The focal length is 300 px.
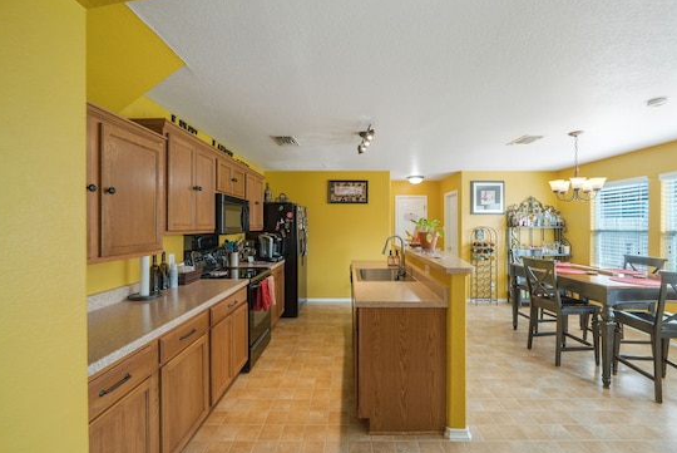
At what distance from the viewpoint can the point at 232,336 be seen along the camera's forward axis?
250cm

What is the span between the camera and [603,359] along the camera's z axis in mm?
2541

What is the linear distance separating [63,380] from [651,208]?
18.1ft

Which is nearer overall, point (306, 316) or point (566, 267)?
point (566, 267)

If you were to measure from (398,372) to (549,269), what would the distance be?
2.15 meters

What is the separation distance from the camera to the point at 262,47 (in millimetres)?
1661

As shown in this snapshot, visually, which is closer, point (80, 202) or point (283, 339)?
point (80, 202)

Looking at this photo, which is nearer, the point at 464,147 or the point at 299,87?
the point at 299,87

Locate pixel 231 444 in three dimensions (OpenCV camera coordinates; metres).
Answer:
(-0.68, 1.39, 1.96)

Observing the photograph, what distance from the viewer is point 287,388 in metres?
2.61

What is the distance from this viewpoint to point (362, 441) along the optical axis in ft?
6.44

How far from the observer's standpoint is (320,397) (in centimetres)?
248

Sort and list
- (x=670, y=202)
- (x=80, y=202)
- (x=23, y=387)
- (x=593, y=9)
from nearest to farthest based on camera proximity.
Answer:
(x=23, y=387)
(x=80, y=202)
(x=593, y=9)
(x=670, y=202)

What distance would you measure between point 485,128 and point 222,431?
3.48m

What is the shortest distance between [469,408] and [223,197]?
2842 millimetres

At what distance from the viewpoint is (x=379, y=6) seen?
1342mm

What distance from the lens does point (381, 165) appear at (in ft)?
16.2

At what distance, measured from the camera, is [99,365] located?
1.17 m

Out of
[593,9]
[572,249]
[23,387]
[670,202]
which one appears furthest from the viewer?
[572,249]

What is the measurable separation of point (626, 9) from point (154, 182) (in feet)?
8.74

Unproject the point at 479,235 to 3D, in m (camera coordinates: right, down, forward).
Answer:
(2.60, 0.16, 5.38)

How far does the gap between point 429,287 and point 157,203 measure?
200 cm

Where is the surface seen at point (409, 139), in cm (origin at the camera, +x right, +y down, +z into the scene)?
(84, -102, 345)
